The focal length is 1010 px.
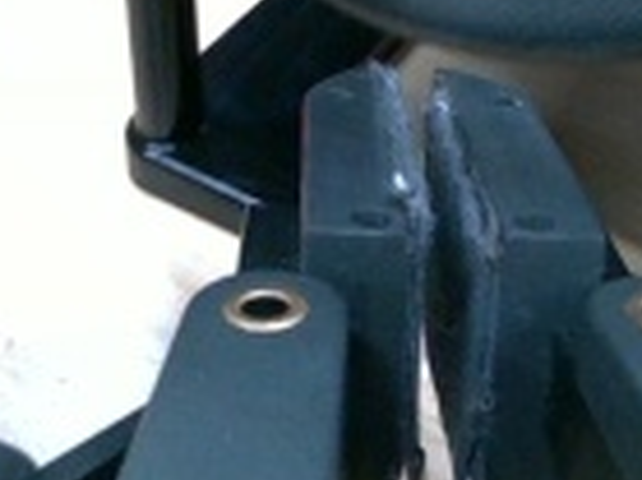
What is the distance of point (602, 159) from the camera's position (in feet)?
0.88

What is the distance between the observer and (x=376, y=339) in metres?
0.10

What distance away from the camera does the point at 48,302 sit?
231 mm

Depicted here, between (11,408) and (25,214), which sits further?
(25,214)

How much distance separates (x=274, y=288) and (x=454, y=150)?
0.03 metres

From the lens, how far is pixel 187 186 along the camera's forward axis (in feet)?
0.80

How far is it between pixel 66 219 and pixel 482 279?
0.17 metres

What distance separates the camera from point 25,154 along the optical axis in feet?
0.86

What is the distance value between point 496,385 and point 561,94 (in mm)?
199

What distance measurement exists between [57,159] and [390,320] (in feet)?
0.59

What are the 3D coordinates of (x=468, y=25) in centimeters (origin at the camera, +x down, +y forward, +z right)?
(-2.5, 11.5, 1.7)

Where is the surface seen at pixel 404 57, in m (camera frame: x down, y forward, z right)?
(-0.054, 0.294, 0.025)

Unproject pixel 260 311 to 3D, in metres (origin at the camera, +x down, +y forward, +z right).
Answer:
(0.006, 0.092, -0.005)

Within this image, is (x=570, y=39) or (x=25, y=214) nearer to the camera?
(x=570, y=39)

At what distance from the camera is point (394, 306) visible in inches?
3.96

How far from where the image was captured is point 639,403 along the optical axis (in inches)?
3.11

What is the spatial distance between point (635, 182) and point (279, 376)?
200 millimetres

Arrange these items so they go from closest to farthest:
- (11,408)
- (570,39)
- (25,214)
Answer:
(570,39), (11,408), (25,214)

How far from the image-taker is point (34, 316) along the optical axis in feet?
0.75

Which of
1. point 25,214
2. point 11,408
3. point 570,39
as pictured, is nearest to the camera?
point 570,39

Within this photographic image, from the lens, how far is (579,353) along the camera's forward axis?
0.09 meters

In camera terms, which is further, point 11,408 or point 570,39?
point 11,408

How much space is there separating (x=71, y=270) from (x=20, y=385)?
32 millimetres
